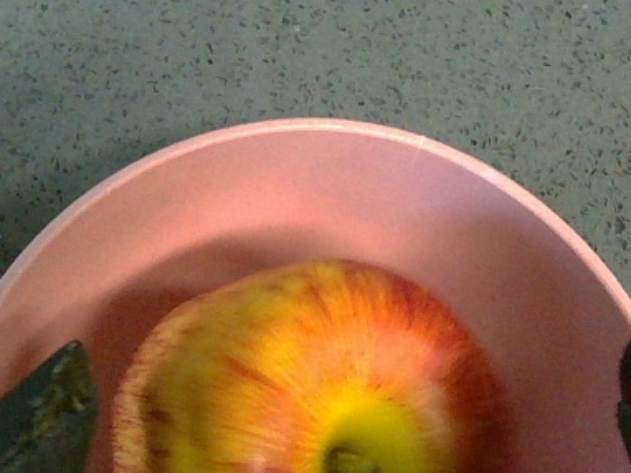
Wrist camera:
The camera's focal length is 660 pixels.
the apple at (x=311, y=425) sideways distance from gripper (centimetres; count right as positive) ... -0.5
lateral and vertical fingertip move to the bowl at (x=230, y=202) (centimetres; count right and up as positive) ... -2.0, 0.1
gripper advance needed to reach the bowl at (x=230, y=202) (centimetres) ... 4.4
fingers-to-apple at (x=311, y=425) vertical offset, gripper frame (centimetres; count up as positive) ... -1.1
